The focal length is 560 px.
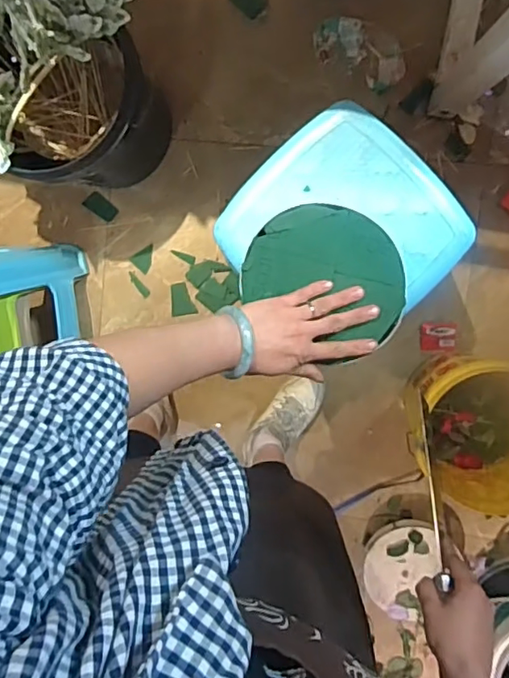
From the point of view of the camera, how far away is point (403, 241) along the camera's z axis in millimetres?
750

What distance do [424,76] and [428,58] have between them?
3.4 cm

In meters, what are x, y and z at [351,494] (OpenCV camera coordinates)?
(0.211, 0.338, 1.265)

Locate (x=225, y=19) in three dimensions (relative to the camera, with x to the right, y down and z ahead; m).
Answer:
(-0.062, -0.669, 1.134)

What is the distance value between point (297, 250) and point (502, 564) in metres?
0.984

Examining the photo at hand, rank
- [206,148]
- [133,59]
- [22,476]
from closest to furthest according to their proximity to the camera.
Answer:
[22,476]
[133,59]
[206,148]

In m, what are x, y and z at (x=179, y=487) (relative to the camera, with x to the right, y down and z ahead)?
(-0.043, 0.084, 0.323)

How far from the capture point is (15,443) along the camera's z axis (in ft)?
0.892

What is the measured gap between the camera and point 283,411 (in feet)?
3.797

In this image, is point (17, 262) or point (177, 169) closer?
point (17, 262)

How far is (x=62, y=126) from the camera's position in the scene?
3.436 ft

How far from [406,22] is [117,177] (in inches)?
26.05

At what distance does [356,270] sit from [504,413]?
743 millimetres

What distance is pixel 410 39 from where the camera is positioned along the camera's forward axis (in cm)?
108.0

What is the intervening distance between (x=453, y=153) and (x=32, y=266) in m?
0.856

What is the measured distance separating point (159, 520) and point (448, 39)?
3.560 ft

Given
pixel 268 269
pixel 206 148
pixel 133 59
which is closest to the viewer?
pixel 268 269

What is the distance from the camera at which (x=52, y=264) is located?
1.117m

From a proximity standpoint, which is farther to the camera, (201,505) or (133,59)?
(133,59)

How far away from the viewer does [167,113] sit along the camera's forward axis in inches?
45.81

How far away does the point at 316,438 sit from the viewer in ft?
4.122

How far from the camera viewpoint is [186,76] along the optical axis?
3.872ft
